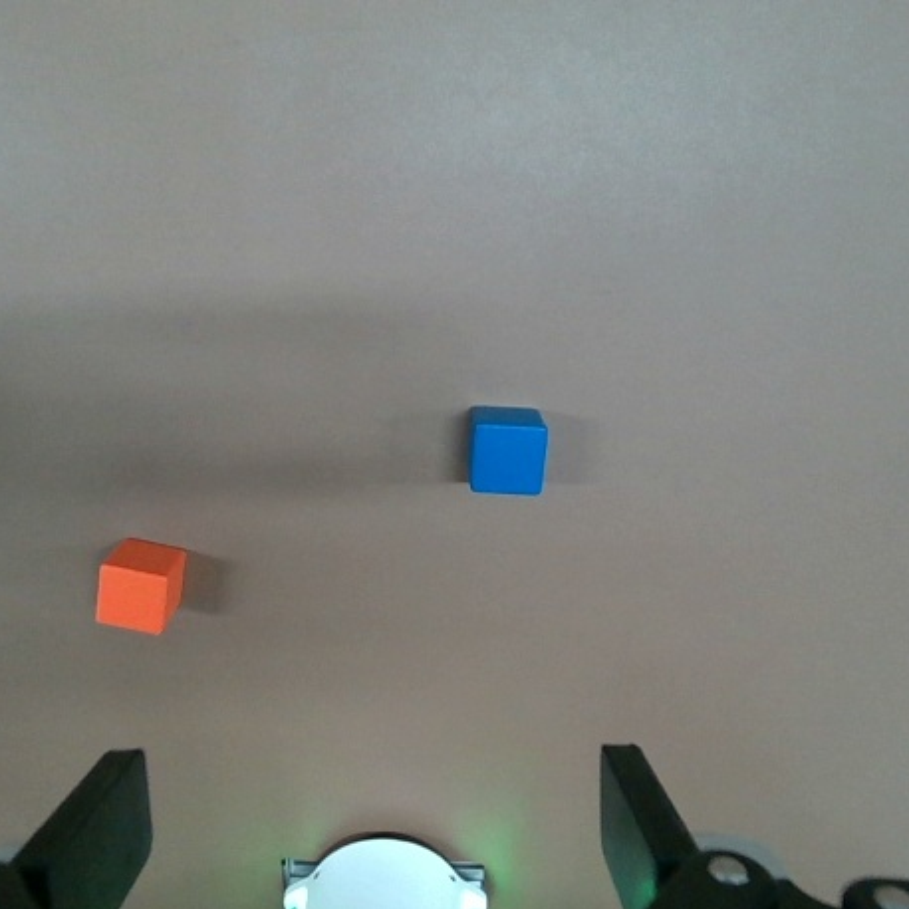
is the orange cube thinner than 3 cm across
(yes/no) no
Is the blue block small enough across to fit a 10 cm opening? (yes/no) yes
